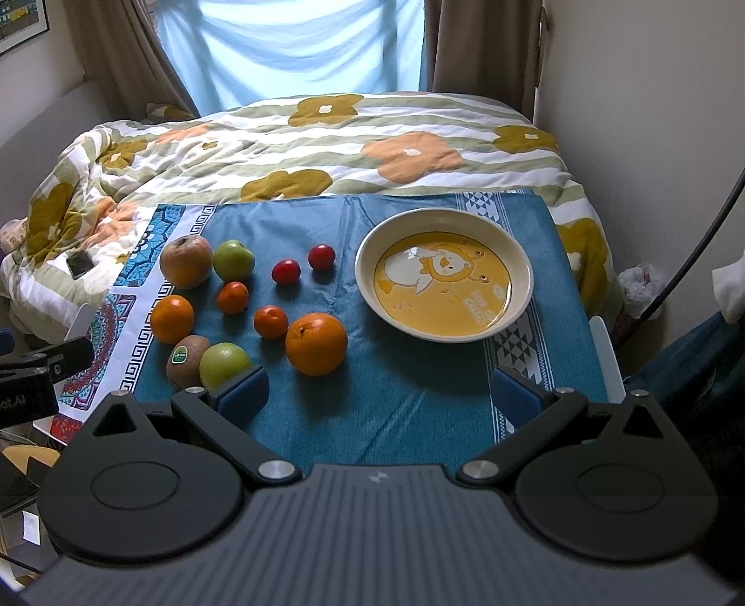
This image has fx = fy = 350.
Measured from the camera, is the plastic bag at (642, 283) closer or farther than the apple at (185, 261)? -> farther
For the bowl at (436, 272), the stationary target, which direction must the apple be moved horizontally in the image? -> right
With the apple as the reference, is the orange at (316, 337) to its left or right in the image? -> right
